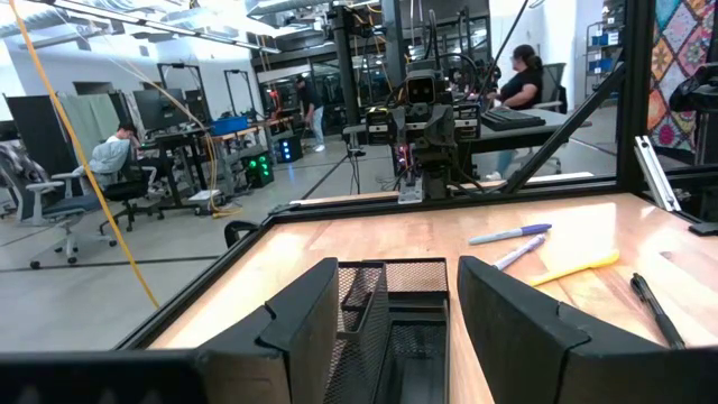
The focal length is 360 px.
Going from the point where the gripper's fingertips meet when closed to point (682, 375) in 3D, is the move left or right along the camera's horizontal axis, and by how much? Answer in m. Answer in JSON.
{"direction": "right", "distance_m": 0.025}

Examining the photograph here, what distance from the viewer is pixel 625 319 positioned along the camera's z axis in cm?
35.6

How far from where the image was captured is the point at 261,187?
4.90m

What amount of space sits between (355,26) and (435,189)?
779 millimetres

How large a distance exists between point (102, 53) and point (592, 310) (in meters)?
6.60

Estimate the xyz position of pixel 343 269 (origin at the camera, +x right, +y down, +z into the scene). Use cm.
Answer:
(-1.6, 5.8, 32.8)

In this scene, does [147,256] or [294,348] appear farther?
[147,256]

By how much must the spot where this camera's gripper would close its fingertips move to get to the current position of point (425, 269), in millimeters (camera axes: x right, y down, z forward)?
(67, 59, 329)

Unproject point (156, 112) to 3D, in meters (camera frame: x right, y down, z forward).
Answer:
(-2.331, -1.053, 4.083)

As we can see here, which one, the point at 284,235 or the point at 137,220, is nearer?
the point at 284,235

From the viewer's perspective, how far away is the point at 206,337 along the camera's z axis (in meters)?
0.43

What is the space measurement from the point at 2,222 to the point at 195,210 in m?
2.47

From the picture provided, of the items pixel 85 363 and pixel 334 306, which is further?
pixel 334 306

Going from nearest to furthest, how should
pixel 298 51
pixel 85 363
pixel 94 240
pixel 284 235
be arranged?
pixel 85 363, pixel 284 235, pixel 94 240, pixel 298 51

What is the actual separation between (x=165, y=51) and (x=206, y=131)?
1919mm

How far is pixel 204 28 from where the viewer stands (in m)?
5.13

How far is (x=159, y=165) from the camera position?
4318 millimetres

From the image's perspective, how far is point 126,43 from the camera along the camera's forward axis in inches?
204.08

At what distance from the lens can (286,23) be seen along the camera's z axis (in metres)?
5.33

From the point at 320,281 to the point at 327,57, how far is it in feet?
19.05

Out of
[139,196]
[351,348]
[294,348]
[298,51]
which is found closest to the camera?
[294,348]

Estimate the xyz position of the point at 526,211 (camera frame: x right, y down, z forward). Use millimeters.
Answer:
(307, 11, 674)

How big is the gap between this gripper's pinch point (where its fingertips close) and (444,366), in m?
0.27

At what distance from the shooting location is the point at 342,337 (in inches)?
9.52

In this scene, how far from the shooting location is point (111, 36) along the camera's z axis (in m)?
5.12

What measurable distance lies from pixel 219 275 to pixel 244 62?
580.9cm

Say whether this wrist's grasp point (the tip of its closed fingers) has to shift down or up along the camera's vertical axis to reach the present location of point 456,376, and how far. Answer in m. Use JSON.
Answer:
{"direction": "down", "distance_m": 0.132}
